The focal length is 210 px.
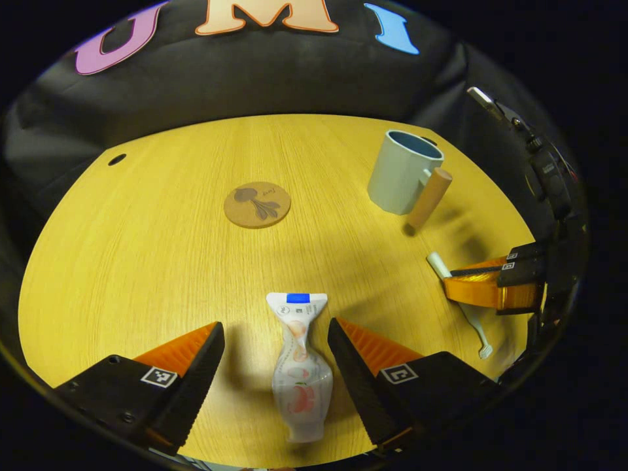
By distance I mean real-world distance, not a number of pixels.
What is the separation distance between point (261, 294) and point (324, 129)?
1.415ft

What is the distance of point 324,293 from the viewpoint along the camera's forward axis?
19.2 cm

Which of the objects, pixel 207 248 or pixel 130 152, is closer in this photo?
pixel 207 248

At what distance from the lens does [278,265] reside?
204 millimetres

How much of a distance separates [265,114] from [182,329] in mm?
586

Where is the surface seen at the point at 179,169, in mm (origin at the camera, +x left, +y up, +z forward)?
(224, 133, 289)

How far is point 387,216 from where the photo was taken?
271 millimetres

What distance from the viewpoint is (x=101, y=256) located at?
0.162m

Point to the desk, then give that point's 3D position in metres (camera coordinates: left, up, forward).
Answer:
(150, 261), at (0.180, -0.033, 0.178)

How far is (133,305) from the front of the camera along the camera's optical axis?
0.143 m

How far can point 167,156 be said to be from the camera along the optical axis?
1.034 feet

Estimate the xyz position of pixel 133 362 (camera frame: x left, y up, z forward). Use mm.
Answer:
(82, -71, 53)

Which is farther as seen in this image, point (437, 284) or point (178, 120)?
point (178, 120)

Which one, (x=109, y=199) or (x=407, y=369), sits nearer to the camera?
(x=407, y=369)

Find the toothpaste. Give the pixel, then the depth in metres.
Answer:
(301, 366), 0.127 metres

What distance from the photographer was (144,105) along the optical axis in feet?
0.976

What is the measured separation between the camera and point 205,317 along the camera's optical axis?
0.517ft

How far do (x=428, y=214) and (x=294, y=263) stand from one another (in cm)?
15.8

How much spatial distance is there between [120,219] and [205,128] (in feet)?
1.139
